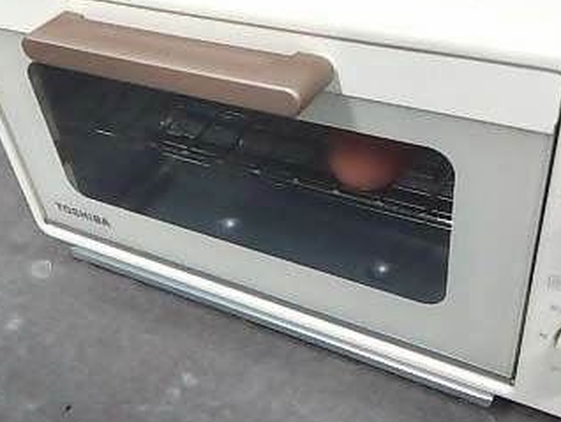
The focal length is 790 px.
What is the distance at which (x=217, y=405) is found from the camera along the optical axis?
16.37 inches

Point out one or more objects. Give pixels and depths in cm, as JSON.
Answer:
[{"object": "egg", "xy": [367, 166], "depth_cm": 34.4}]

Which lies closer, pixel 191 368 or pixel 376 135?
pixel 376 135

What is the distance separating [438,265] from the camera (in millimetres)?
348

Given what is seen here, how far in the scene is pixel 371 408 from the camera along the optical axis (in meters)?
0.407

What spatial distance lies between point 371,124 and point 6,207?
1.113 feet

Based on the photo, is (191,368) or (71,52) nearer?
(71,52)

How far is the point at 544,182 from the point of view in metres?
0.294

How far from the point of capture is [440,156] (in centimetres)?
31.4

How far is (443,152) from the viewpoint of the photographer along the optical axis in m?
0.307

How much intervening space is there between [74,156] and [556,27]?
0.905 feet

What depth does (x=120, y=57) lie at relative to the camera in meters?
0.319

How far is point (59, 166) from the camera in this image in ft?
1.470

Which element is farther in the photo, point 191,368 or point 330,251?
point 191,368

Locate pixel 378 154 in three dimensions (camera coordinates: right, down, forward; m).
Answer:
(0.040, -0.023, 0.338)

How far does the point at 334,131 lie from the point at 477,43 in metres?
0.088

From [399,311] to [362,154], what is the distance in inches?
3.24

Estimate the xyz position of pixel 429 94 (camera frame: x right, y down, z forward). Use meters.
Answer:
(0.052, -0.040, 0.292)
